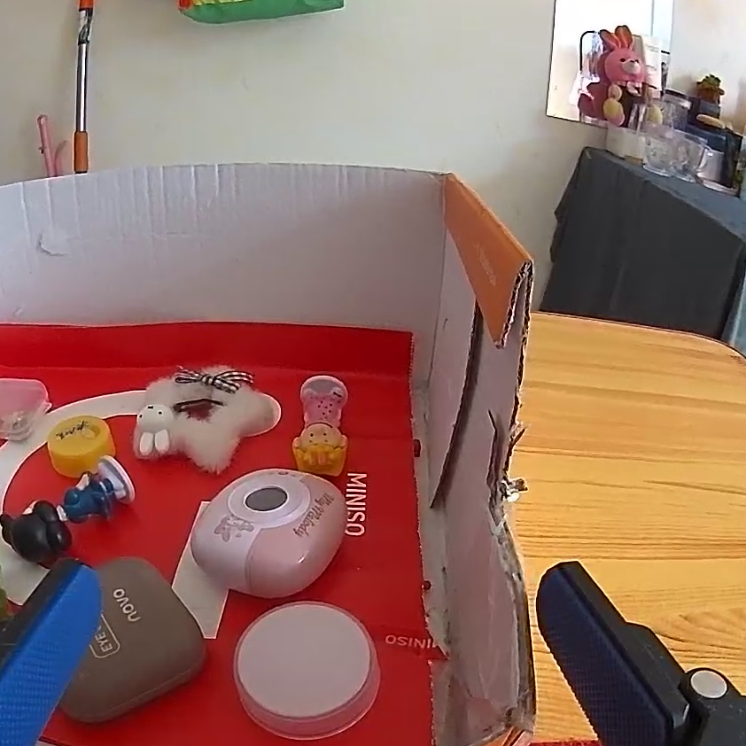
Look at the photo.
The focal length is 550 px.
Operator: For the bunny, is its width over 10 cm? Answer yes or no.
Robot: no
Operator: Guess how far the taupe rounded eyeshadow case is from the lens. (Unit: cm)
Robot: approx. 13.3 cm
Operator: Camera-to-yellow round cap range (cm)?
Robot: approx. 21.6 cm
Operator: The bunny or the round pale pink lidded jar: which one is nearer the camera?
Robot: the round pale pink lidded jar
